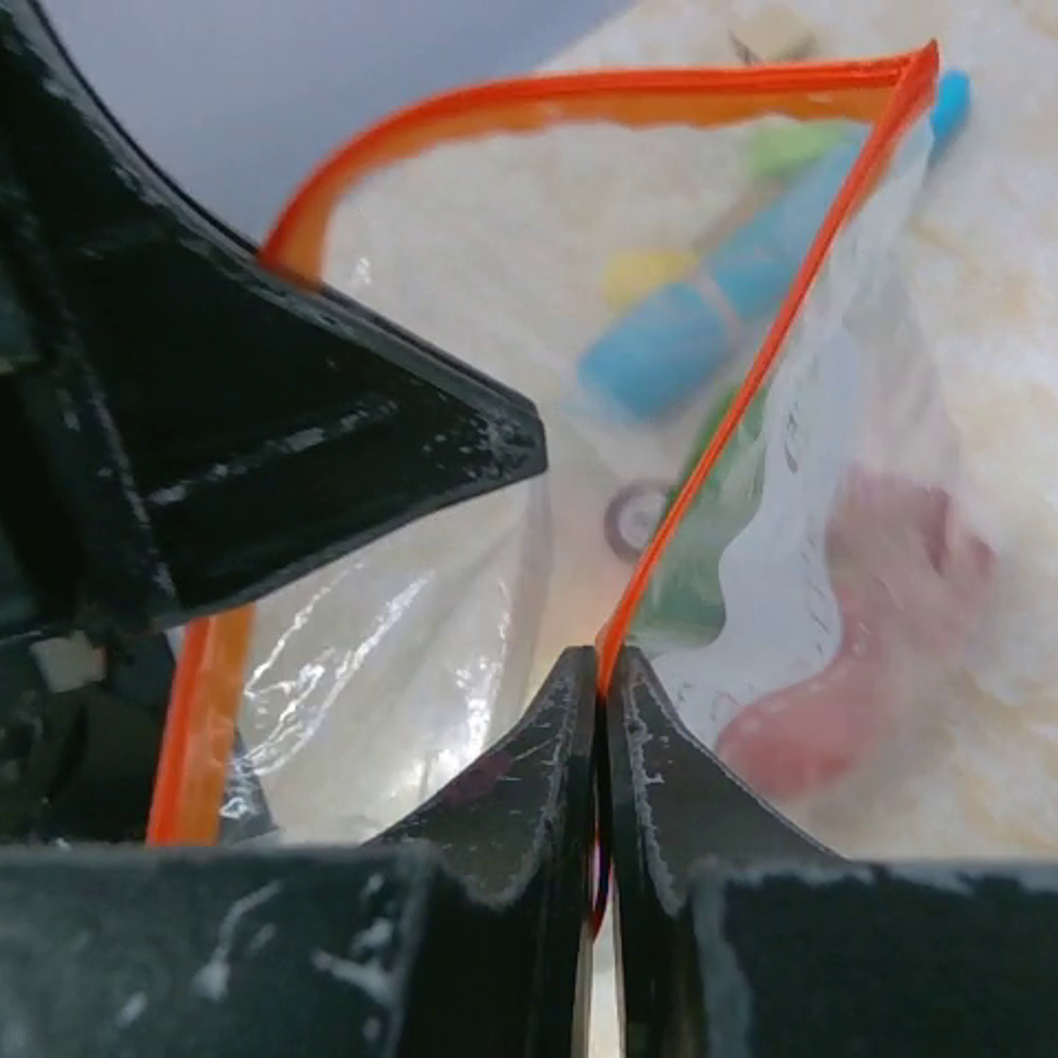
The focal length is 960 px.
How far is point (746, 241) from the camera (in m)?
0.436
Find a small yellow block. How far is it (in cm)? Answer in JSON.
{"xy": [640, 270], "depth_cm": 47.0}
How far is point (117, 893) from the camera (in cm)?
3.2
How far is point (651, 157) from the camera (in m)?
0.504
